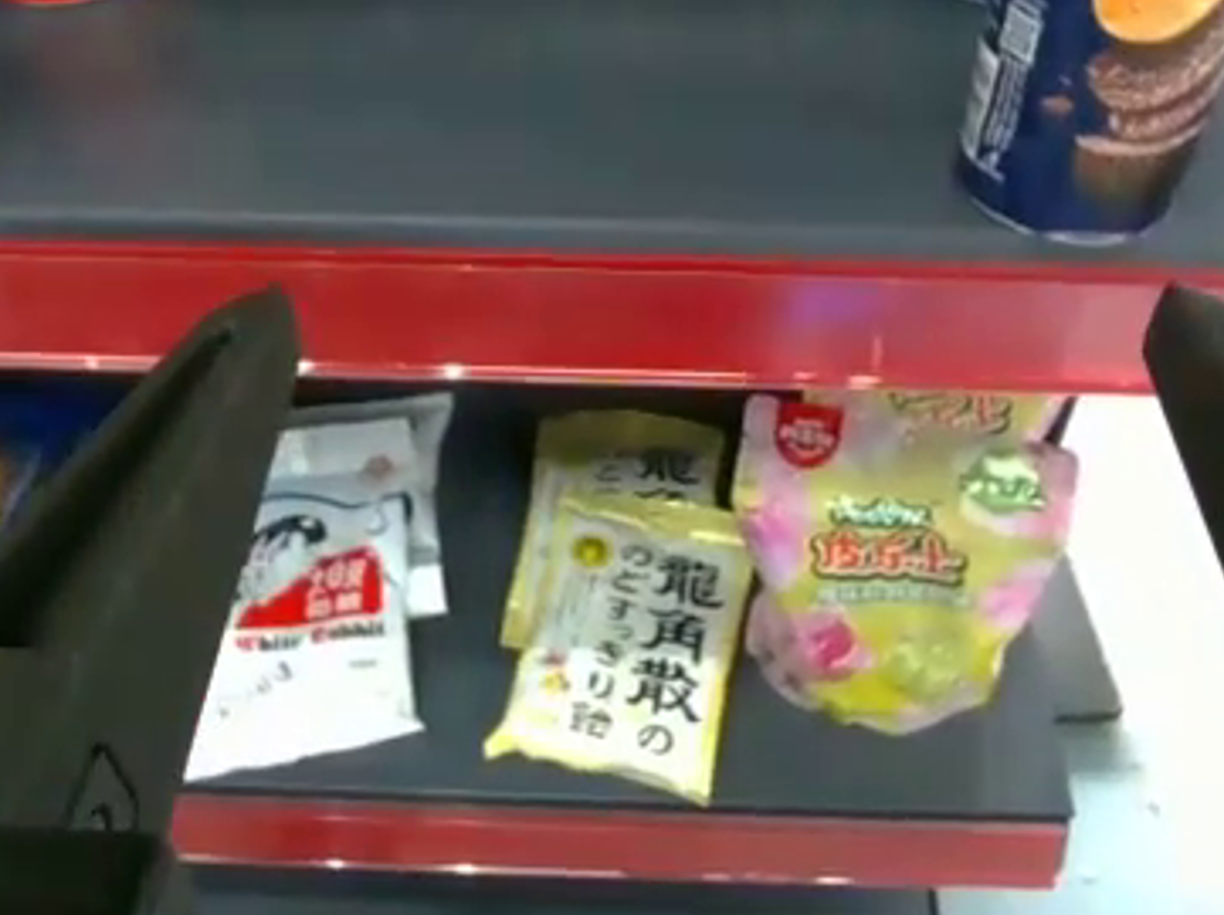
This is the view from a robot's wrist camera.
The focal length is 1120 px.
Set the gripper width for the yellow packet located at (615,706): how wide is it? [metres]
0.119
